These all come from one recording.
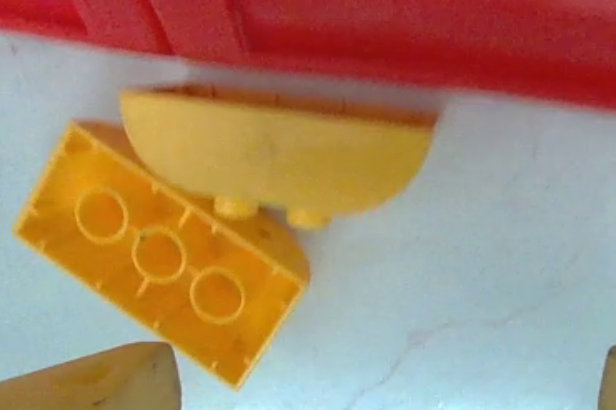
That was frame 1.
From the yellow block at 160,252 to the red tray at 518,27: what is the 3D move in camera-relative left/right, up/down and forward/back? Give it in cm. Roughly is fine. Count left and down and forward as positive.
[-7, -4, -4]
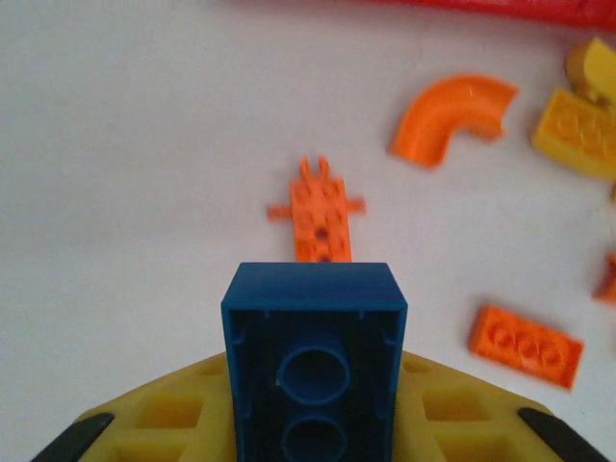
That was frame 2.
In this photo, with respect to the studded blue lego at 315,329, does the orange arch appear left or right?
right
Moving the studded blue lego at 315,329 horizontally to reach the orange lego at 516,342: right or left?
right
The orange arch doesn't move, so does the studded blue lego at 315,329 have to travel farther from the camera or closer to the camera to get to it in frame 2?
farther
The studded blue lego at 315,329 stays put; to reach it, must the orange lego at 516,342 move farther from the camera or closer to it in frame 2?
closer
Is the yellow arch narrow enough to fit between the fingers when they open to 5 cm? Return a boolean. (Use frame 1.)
True
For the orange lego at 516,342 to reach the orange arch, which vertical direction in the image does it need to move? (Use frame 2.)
up
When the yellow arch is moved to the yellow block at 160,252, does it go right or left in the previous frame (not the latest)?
left
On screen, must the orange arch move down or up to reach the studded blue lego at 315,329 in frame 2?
down
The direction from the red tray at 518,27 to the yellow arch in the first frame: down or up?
down
